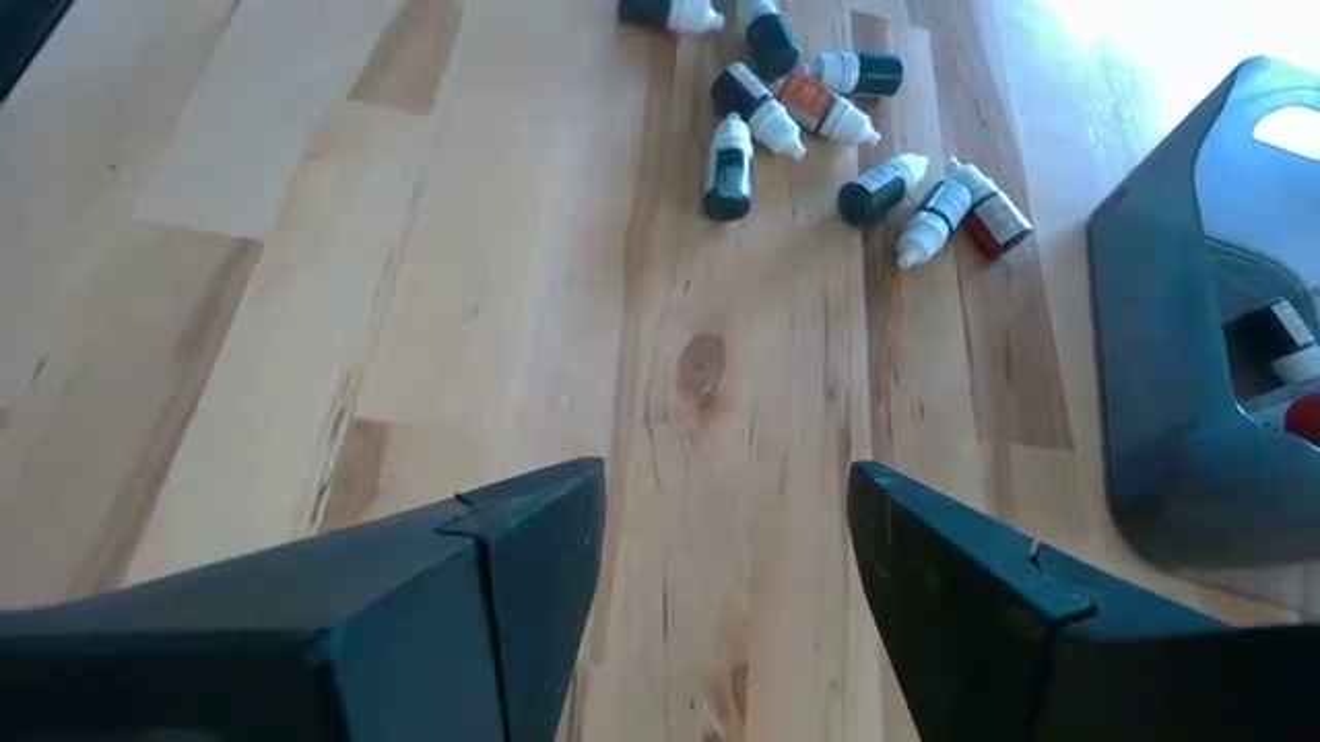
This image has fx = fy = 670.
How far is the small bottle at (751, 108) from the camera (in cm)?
28.5
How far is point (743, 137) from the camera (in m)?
0.270
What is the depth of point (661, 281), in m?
0.252
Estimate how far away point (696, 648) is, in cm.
20.2
